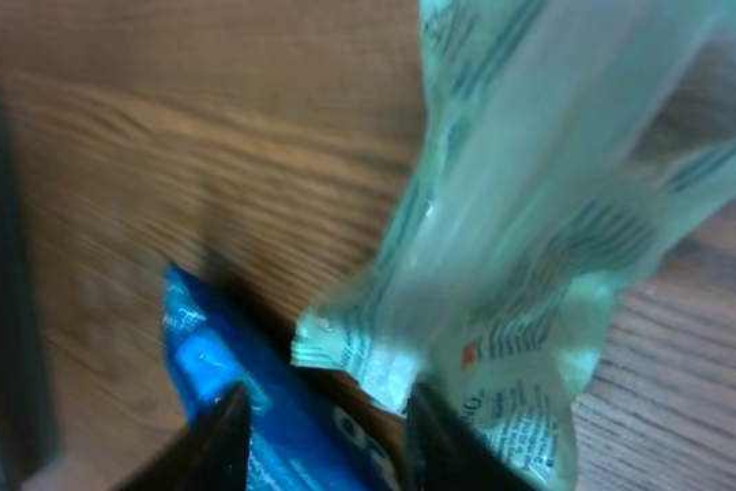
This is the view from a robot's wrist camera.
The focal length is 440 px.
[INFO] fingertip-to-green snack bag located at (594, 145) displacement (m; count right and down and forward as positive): [+0.056, -0.052, +0.020]
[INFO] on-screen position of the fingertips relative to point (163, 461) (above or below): above
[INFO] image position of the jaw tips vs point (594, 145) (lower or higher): lower
